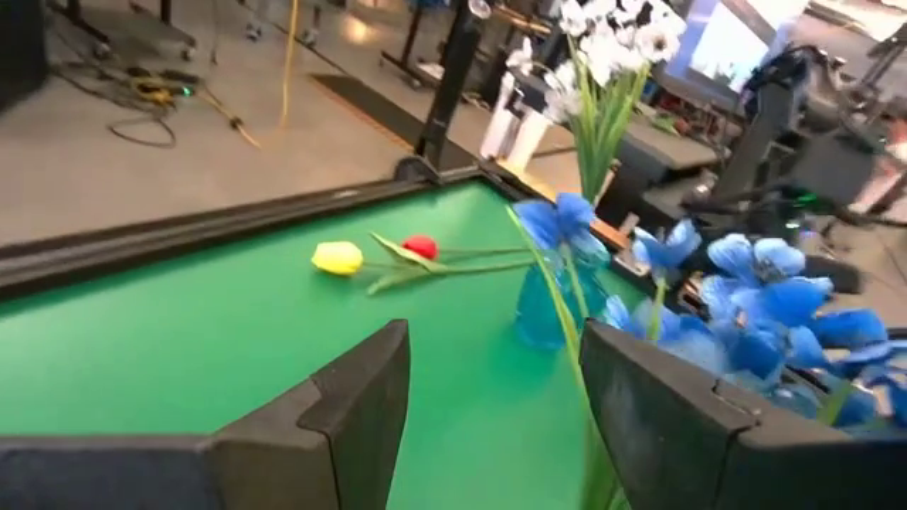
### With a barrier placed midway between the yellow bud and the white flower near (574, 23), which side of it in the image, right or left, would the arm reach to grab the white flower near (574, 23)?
Right.

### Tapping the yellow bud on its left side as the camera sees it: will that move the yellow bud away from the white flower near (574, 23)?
No.

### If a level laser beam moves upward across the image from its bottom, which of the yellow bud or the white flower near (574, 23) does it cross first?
The yellow bud.

